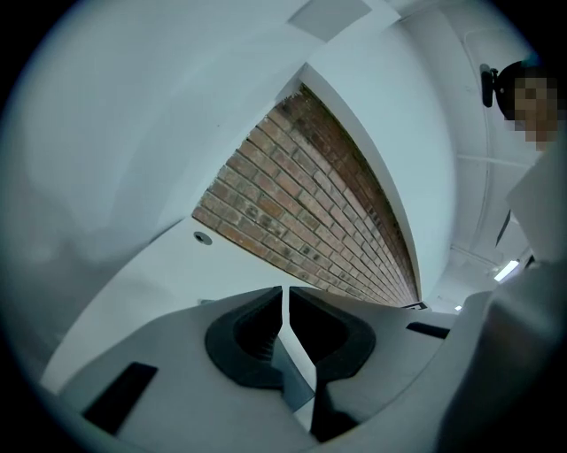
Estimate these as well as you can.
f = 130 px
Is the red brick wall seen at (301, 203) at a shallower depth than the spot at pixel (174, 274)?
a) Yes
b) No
b) No

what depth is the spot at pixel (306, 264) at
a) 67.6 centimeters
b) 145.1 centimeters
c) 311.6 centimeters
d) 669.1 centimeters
a) 67.6 centimeters

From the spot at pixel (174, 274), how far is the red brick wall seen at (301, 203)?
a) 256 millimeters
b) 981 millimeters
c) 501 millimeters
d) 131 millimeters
c) 501 millimeters

